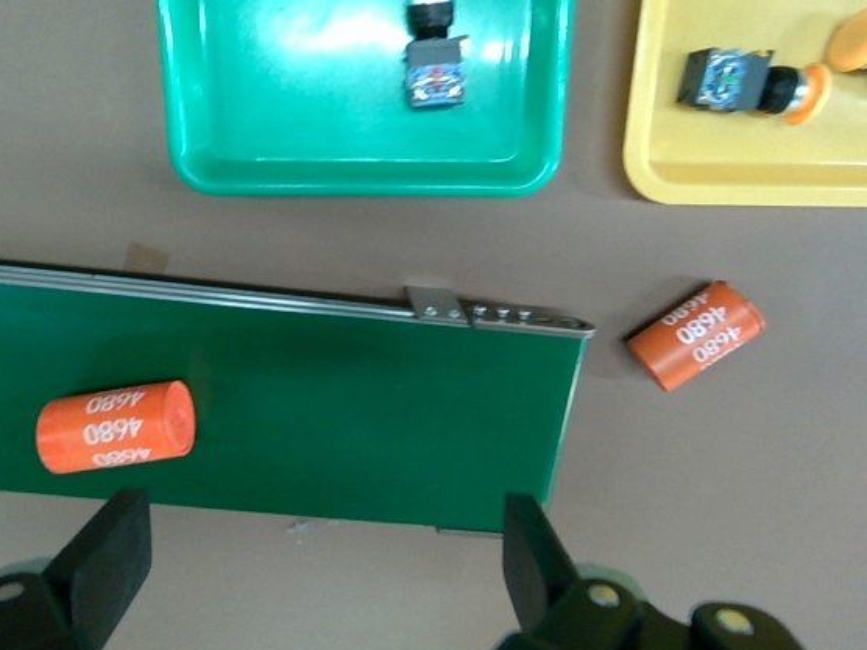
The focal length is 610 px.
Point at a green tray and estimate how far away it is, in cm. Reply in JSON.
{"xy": [283, 10], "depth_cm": 38.2}
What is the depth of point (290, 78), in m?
0.40
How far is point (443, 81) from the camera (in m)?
0.37
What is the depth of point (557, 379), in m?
0.39
